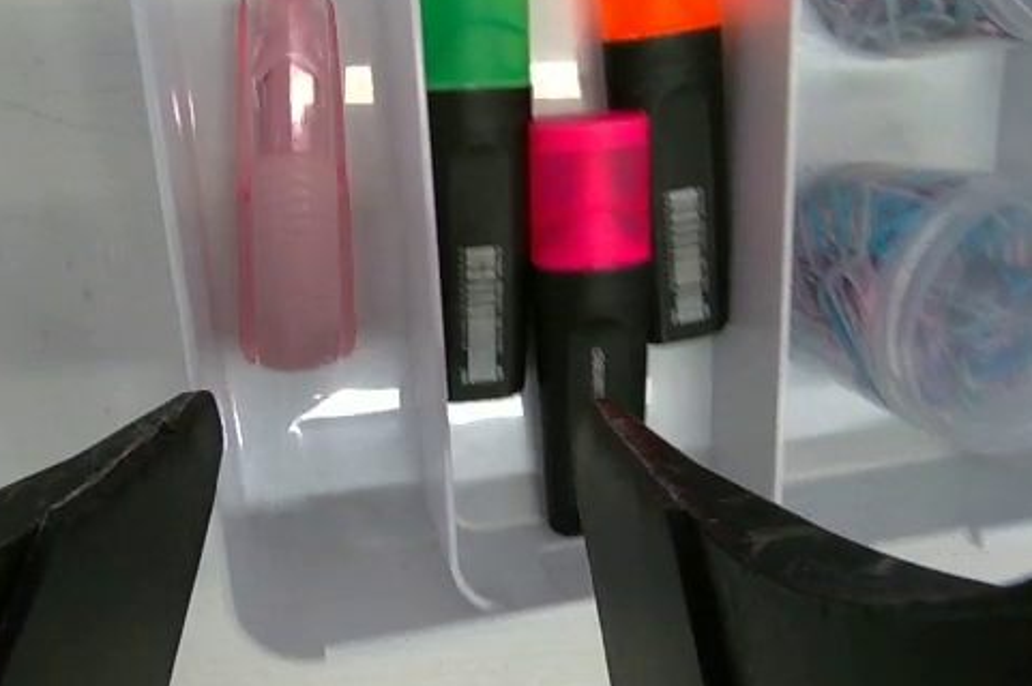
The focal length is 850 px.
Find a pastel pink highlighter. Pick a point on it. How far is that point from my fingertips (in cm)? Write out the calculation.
Where the fingertips would meet: pixel (393, 416), depth ≈ 14.9 cm
Pastel pink highlighter: pixel (295, 183), depth ≈ 18.4 cm
Forward = object depth - fingertip depth = 18.4 - 14.9 = 3.5 cm
Right of the fingertips ≈ -2.3 cm
Down from the fingertips ≈ -4.7 cm
Total distance = sqrt(forward^2 + right^2 + down^2) = sqrt(3.5^2 + (-2.3)^2 + (-4.7)^2) = 6.3 cm
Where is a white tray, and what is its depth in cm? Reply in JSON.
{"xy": [380, 511], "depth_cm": 21.8}
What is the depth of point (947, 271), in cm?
17.3
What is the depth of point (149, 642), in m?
0.116
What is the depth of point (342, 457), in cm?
21.3
